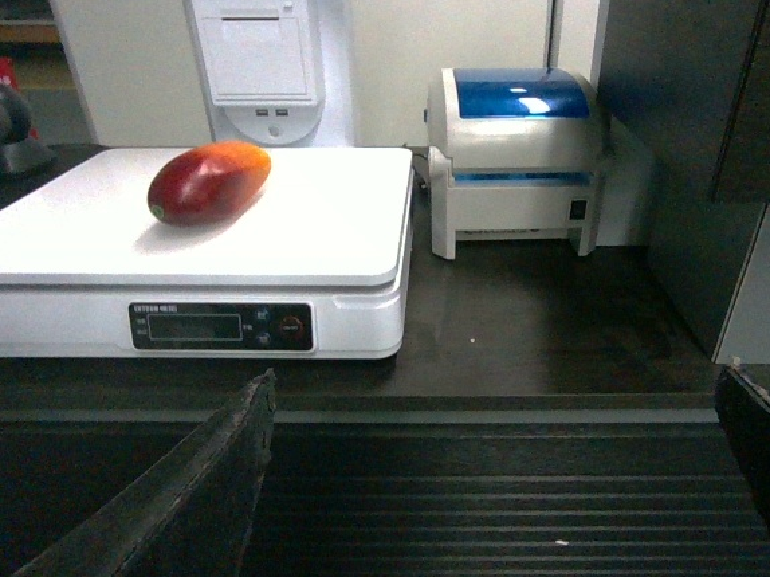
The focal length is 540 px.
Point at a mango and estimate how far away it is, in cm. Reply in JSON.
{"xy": [208, 181], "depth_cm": 40.3}
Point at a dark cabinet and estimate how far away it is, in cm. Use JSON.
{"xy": [711, 110], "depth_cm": 29.0}
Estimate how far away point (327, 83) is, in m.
0.645
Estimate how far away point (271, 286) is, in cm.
37.5
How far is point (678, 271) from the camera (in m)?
0.483
